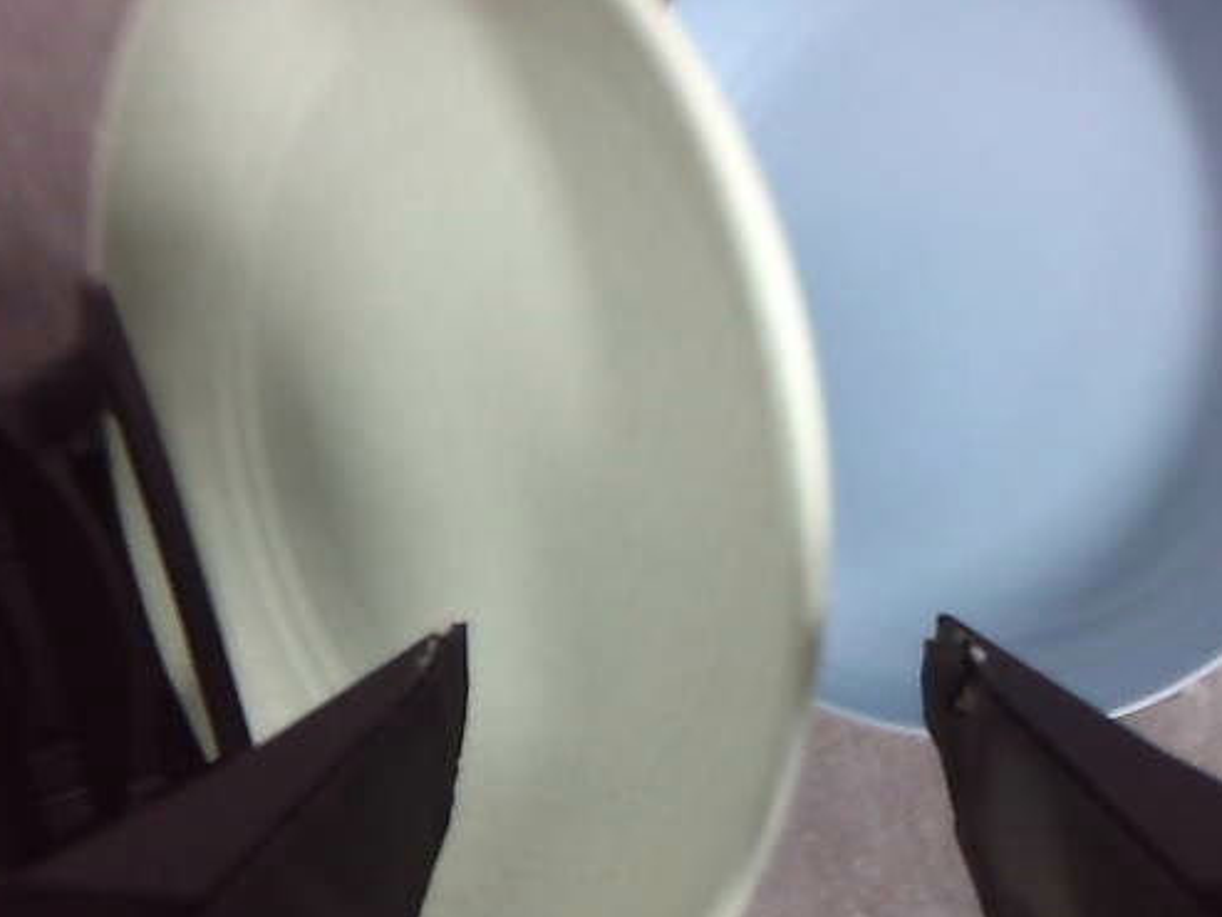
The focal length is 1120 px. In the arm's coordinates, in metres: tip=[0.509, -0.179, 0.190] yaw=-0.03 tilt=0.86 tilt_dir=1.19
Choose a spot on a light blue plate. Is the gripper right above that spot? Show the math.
Light blue plate: pixel (1069, 154)
Where the gripper would land: (584, 729)
Offset right in the image: about 0.105 m
Offset up in the image: about 0.131 m
Image right, in the arm's axes = (cos(yaw), sin(yaw)) = (cos(-0.03), sin(-0.03)) = (1.000, -0.030)
Image up, in the arm's axes = (-sin(yaw), cos(yaw)) = (0.030, 1.000)
Move = offset right * image right + offset up * image up = 0.105 * (1.000, -0.030) + 0.131 * (0.030, 1.000) = (0.109, 0.128) m
Goal = tip + move = (0.509, -0.179) + (0.109, 0.128) = (0.618, -0.051) m
Length of the move = sqrt(0.109^2 + 0.128^2) = 0.168 m
Lined up (within 0.02 m)? 0.168 >= 0.02, so no
